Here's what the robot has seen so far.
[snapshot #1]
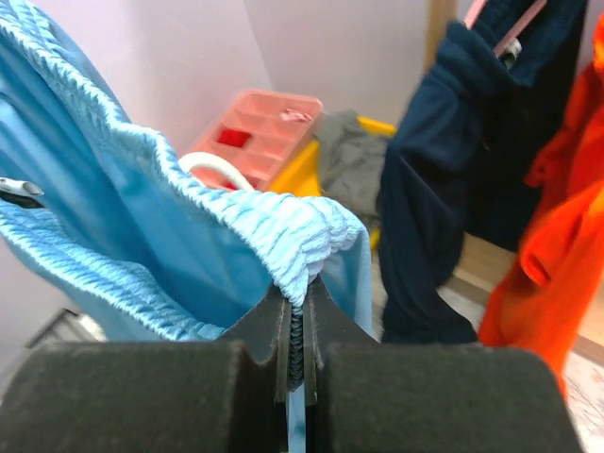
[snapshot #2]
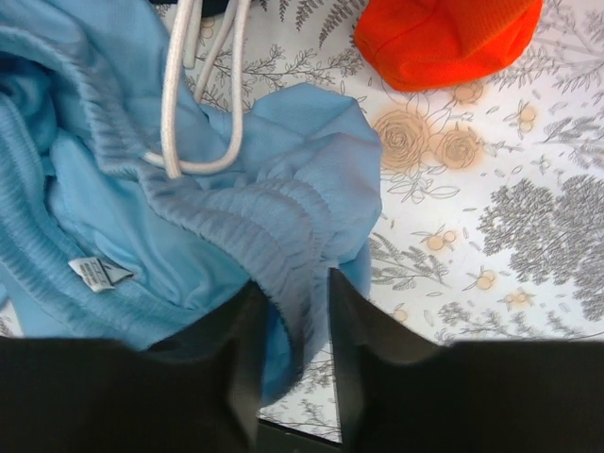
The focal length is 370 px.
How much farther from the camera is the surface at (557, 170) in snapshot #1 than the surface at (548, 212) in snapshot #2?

260 mm.

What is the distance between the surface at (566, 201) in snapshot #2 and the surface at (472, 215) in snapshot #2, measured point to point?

~67 mm.

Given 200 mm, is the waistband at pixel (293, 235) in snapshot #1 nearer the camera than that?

Yes.

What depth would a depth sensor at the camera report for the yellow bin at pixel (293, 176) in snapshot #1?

~775 mm.

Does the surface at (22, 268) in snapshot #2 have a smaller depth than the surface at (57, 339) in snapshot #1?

Yes.

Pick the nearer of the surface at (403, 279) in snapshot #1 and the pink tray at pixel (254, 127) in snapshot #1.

The surface at (403, 279) in snapshot #1.

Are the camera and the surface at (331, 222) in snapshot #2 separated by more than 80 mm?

Yes.

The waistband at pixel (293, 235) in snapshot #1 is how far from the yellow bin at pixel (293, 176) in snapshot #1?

~672 mm.

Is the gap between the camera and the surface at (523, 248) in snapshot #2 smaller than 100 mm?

No.

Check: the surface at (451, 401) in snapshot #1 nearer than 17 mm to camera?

No.

